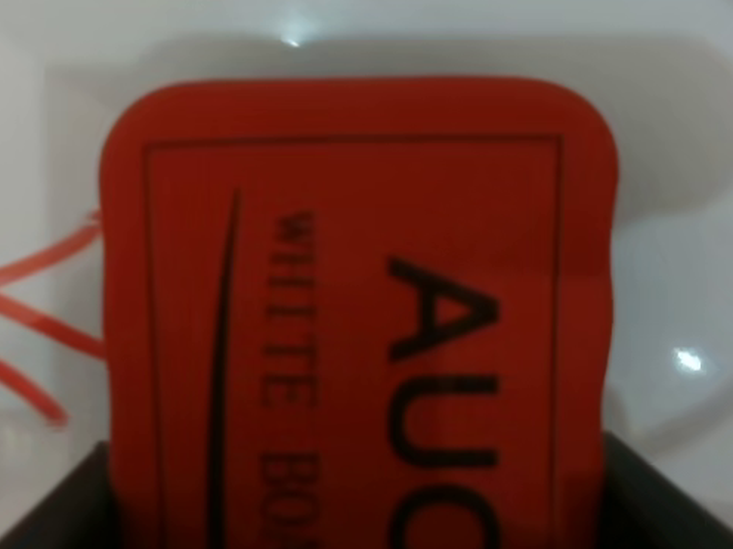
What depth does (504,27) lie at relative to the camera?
0.135 m

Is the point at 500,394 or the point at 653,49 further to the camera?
the point at 653,49

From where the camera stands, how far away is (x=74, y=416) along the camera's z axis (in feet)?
0.459

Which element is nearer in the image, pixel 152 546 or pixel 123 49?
pixel 152 546

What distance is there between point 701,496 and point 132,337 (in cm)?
10.6

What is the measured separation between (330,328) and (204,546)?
0.027 m

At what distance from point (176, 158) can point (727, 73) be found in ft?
0.304

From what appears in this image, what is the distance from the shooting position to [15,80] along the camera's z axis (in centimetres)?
12.9

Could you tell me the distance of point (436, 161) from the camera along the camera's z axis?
3.59 inches

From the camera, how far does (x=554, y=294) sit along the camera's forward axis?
0.094 meters

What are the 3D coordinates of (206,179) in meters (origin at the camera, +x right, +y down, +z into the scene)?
(-0.016, -0.010, 0.090)

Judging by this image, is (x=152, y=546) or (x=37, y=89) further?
(x=37, y=89)

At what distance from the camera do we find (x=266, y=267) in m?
0.092

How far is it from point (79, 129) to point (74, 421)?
0.151 ft

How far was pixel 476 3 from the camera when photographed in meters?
0.134

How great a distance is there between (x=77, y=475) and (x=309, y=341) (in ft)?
0.106

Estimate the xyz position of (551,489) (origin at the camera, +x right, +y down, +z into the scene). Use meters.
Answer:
(0.020, 0.023, 0.097)

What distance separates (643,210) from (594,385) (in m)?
0.056

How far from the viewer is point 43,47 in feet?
0.421

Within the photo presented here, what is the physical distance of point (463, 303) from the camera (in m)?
0.093

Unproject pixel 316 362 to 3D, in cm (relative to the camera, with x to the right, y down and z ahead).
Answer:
(-0.5, 0.9, 9.3)
